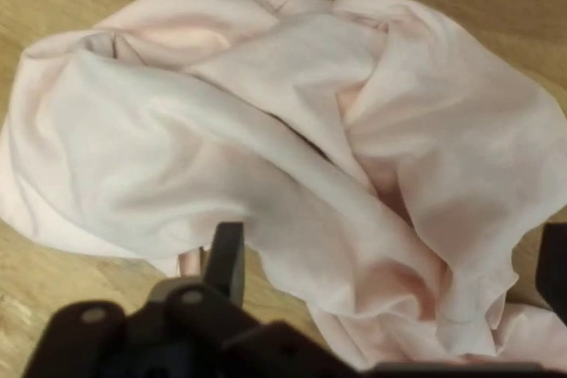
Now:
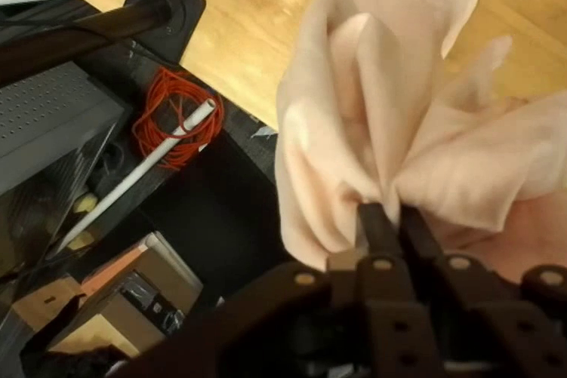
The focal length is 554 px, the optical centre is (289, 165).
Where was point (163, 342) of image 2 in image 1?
on the gripper
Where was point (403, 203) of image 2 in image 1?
moved
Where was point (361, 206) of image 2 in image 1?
moved
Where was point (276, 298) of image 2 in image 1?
on the gripper
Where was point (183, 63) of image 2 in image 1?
out of view
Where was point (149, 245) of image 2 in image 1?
out of view
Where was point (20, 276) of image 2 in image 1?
out of view
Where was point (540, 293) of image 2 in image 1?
on the gripper
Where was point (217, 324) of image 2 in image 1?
on the gripper
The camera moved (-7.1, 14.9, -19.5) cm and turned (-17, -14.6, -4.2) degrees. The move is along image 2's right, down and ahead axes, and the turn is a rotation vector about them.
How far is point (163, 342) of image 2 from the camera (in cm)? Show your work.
Match in image 1: it moves with the camera, so can't triangulate
Estimated depth ≈ 9.9 cm
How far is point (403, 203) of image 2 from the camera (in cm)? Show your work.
Match in image 1: it moved, so can't triangulate
Estimated depth ≈ 16.5 cm
